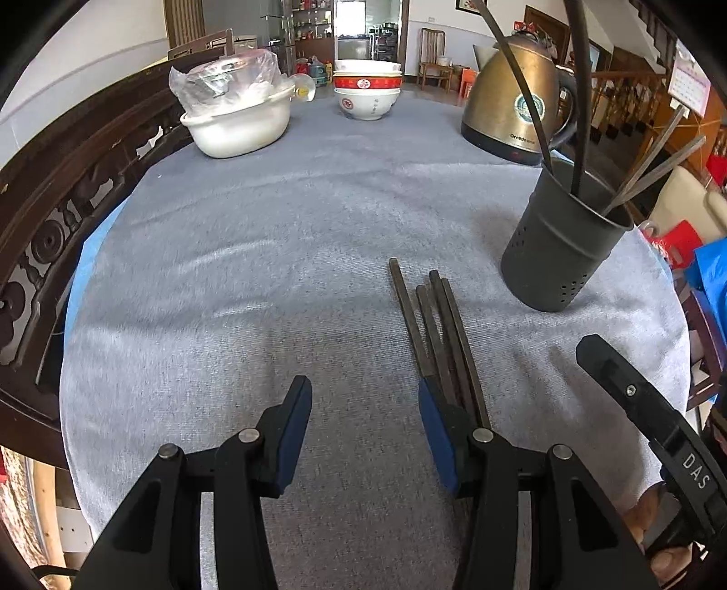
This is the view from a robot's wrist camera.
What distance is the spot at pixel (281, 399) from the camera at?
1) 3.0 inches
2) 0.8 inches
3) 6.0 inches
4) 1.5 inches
3)
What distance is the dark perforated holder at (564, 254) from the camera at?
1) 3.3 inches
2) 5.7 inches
2)
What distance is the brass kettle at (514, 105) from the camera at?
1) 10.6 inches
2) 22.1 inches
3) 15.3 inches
1)
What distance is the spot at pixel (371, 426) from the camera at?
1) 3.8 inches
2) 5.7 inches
2)
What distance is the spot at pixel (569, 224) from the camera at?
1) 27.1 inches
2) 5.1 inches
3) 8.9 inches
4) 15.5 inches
2)
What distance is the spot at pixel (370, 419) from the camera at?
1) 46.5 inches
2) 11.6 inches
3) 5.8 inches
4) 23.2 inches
3)
